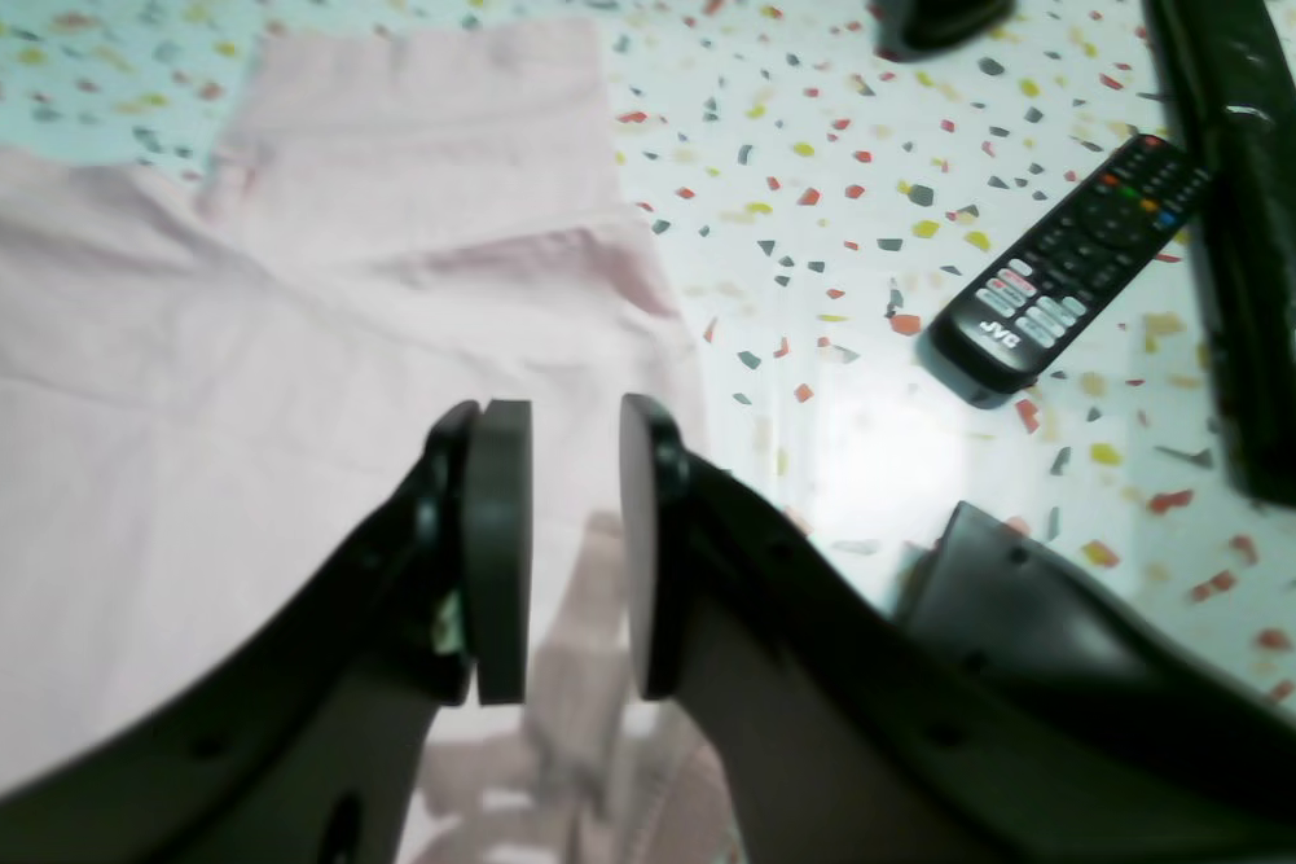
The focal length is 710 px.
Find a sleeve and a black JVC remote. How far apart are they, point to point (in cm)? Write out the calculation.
Sleeve: pixel (422, 130), depth ≈ 34.3 cm
Black JVC remote: pixel (1058, 273), depth ≈ 29.8 cm
Offset in the image plane ≈ 28.9 cm
Depth offset = 34.3 − 29.8 = 4.5 cm
Distance = √(offset in the image plane² + depth offset²) = √(28.9² + 4.5²) = 29.2 cm
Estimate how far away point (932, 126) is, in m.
0.355
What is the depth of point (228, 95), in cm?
34.9
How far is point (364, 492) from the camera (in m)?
0.272
